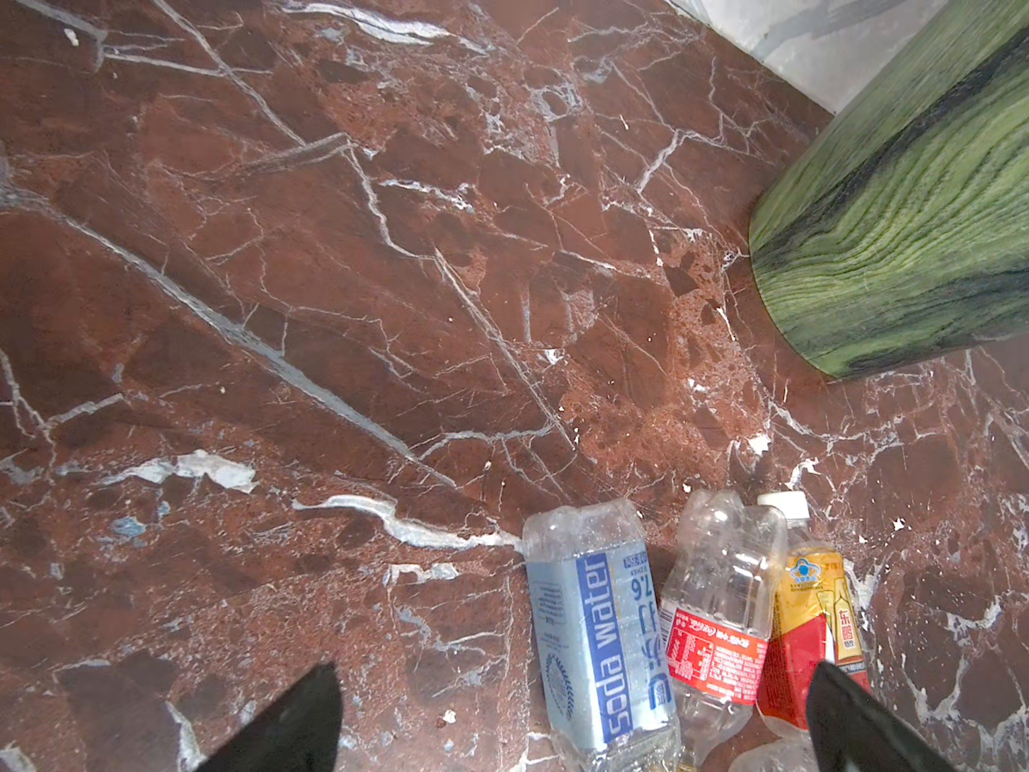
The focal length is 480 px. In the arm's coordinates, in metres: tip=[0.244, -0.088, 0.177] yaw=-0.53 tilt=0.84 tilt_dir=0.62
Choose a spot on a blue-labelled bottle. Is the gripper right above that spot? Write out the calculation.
Blue-labelled bottle: pixel (602, 646)
Spot straight below the gripper: (428, 623)
Offset right in the image: about 0.068 m
Offset up in the image: about -0.008 m
Image right, in the arm's axes = (cos(yaw), sin(yaw)) = (cos(-0.53), sin(-0.53)) = (0.863, -0.506)
Image up, in the arm's axes = (-sin(yaw), cos(yaw)) = (0.506, 0.863)
Move = offset right * image right + offset up * image up = 0.068 * (0.863, -0.506) + (-0.008) * (0.506, 0.863) = (0.055, -0.041) m
Goal = tip + move = (0.244, -0.088) + (0.055, -0.041) = (0.299, -0.129) m
Length of the move = sqrt(0.055^2 + (-0.041)^2) = 0.069 m
Lined up (within 0.02 m)? 0.069 >= 0.02, so no
